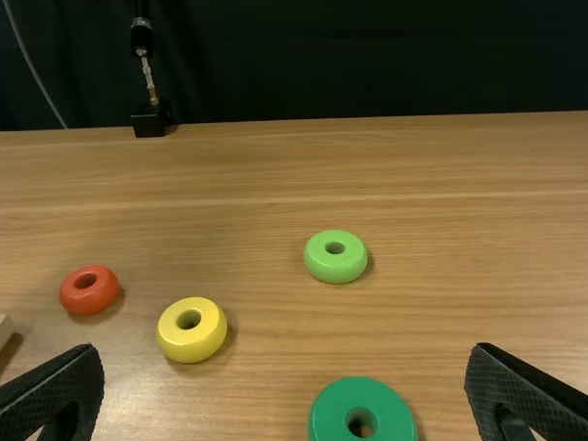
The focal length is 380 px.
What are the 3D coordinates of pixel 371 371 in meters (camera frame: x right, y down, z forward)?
(0.051, 0.098, 0.247)

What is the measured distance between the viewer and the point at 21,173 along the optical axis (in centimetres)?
49.4

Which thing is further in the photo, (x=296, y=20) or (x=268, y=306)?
(x=296, y=20)

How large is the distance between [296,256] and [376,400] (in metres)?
0.154

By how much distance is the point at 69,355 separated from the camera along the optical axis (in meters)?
0.082

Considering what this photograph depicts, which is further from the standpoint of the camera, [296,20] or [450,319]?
[296,20]

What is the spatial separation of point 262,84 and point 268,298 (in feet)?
1.490

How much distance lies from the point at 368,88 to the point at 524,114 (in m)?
0.239

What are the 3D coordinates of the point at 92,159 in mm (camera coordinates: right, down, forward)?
(-281, -85, 518)

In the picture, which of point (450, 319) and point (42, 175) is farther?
point (42, 175)

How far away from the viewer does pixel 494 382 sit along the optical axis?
8.2cm

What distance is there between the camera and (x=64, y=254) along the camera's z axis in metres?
0.354

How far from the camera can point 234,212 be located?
401mm

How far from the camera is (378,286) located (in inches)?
12.13

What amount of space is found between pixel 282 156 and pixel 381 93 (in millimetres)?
252

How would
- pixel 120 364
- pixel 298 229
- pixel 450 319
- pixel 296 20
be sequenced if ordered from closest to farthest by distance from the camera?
pixel 120 364
pixel 450 319
pixel 298 229
pixel 296 20

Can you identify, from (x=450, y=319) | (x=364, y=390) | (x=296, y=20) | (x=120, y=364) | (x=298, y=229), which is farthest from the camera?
(x=296, y=20)

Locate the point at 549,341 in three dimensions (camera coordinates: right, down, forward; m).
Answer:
(0.174, 0.083, 0.261)

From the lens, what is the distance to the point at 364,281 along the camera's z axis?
0.313 metres

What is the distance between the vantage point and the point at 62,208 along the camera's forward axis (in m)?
0.419

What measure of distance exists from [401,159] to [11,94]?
2.267 ft

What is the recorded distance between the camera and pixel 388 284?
310 millimetres

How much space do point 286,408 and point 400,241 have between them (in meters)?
0.188
